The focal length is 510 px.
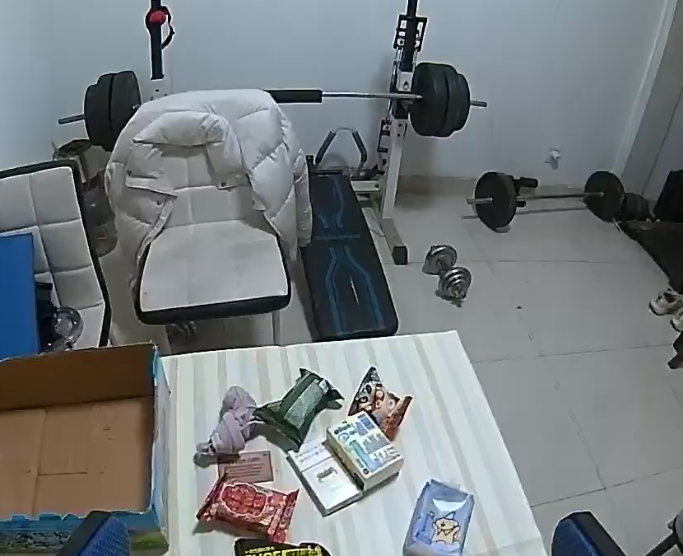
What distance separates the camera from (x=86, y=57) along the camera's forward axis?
1802 mm

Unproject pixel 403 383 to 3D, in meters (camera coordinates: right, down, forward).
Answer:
(0.095, 0.159, 0.755)

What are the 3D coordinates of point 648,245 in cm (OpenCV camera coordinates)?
(166.8, -24.3, 241.1)

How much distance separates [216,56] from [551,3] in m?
1.535

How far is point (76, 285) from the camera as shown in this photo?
3.987 feet

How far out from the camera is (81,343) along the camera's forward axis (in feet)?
3.789

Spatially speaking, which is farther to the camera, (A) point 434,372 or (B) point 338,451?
(A) point 434,372

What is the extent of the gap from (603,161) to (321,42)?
1734 mm

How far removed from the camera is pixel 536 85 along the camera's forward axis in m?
2.287

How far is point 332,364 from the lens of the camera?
2.548ft

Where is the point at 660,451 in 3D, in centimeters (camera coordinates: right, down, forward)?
(114.5, 56.8, 146.1)

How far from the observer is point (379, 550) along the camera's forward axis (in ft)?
1.793

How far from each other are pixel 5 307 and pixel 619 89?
2868 millimetres

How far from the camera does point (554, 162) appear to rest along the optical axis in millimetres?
2609

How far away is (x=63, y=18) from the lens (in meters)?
1.666

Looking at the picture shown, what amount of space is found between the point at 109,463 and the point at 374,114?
2011mm

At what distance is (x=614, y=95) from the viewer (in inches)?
92.80

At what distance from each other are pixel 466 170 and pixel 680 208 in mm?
1447

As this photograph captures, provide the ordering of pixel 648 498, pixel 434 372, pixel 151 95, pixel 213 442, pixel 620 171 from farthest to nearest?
pixel 620 171 → pixel 151 95 → pixel 648 498 → pixel 434 372 → pixel 213 442

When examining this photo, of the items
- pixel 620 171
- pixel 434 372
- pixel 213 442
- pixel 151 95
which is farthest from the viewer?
pixel 620 171

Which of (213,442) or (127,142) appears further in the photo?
(127,142)

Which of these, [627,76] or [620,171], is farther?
[620,171]

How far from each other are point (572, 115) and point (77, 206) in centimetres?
237.3
